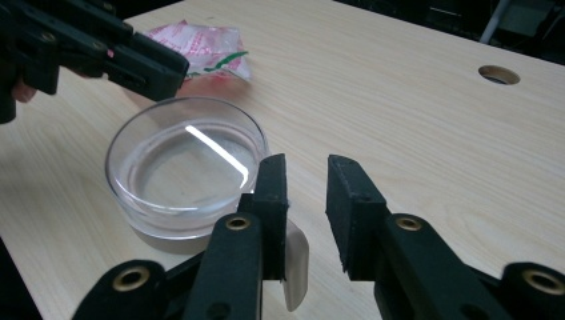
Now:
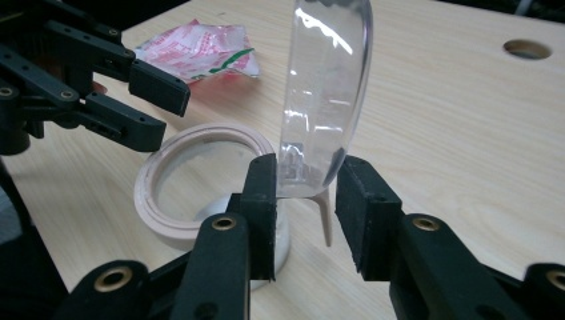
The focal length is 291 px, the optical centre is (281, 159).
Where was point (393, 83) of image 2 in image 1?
[381, 96]
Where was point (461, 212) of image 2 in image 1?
[450, 221]
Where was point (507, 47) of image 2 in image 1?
[481, 71]
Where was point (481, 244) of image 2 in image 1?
[470, 252]
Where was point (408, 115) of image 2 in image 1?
[396, 127]
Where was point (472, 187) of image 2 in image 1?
[458, 197]
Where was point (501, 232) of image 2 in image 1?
[487, 241]
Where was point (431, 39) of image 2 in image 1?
[414, 58]
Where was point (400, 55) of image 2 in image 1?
[386, 71]
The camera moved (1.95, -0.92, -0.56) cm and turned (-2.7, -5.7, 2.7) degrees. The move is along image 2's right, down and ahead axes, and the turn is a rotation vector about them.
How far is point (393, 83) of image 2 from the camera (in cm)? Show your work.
In image 1: (381, 96)
Lens distortion: small
Corrected for the turn = (381, 96) rotated by (2.7, 5.7, -2.7) degrees = (412, 73)
Parallax in x = 412 - 393 = 19 px
Pixels from centre = 412 - 281 = 131 px
Depth = (focal length · move right - pixels from centre · move ahead) / parallax = (291 · 1.95 - 131 · (-0.56)) / 19 = (567.45 - (-73.36)) / 19 = 640.81 / 19 = 33.7 cm
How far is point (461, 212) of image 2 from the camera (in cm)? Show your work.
In image 1: (450, 221)
Lens distortion: small
Corrected for the turn = (450, 221) rotated by (2.7, 5.7, -2.7) degrees = (492, 201)
Parallax in x = 492 - 461 = 31 px
Pixels from centre = 492 - 281 = 211 px
Depth = (focal length · move right - pixels from centre · move ahead) / parallax = (291 · 1.95 - 211 · (-0.56)) / 31 = (567.45 - (-118.16)) / 31 = 685.61 / 31 = 22.1 cm
